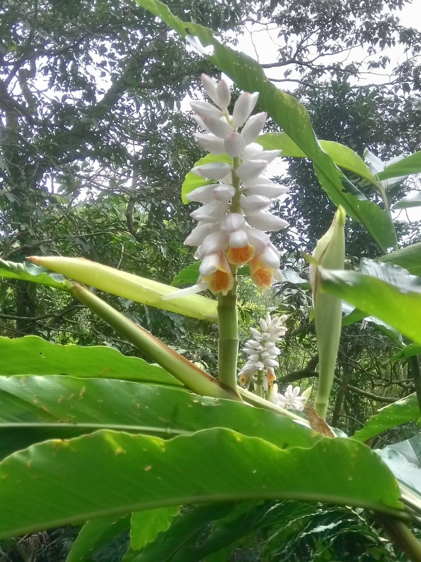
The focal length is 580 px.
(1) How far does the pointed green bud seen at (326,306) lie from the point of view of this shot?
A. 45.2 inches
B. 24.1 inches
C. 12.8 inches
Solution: B
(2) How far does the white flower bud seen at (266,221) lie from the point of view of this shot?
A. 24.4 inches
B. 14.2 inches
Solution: A
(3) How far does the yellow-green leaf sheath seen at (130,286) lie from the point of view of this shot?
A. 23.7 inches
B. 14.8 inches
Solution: A
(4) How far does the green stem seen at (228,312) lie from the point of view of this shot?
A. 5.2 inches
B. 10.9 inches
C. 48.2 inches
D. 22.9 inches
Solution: D
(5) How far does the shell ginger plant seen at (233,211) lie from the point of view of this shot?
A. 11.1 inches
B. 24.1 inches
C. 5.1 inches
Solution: B
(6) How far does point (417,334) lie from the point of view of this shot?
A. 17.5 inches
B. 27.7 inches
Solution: A
